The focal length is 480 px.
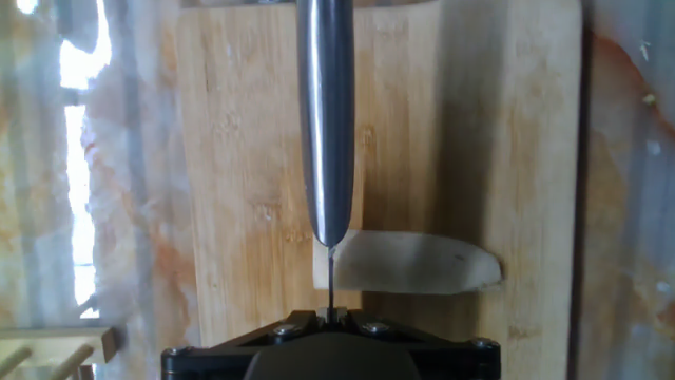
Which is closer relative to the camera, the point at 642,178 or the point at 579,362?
the point at 642,178

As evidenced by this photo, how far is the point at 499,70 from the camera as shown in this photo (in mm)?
275

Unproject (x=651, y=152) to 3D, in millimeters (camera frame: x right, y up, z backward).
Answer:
(192, 21, -296)

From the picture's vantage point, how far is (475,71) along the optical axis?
276 mm

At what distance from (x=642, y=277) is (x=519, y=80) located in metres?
0.155

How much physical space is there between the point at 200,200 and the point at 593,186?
0.246 m

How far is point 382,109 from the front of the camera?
0.282 metres

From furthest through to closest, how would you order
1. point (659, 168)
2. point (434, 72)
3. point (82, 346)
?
1. point (82, 346)
2. point (659, 168)
3. point (434, 72)

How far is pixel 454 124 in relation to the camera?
281mm

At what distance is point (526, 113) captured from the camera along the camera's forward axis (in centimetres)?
27.8

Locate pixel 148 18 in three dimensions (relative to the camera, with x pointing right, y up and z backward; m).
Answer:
(-0.120, 0.104, -0.297)

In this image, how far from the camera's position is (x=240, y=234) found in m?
0.300

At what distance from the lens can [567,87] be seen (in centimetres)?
27.4

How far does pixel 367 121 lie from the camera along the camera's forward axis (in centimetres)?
28.4

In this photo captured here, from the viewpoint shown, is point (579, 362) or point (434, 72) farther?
point (579, 362)

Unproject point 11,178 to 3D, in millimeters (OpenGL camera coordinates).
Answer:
(-220, 5, -319)

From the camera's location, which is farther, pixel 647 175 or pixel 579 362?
pixel 579 362

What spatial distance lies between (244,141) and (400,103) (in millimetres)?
97

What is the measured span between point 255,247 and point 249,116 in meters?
0.082

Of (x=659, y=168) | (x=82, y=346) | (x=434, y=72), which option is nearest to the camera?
(x=434, y=72)

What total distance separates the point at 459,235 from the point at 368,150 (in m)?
0.077

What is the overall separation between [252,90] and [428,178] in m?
0.118

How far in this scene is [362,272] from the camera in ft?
0.925
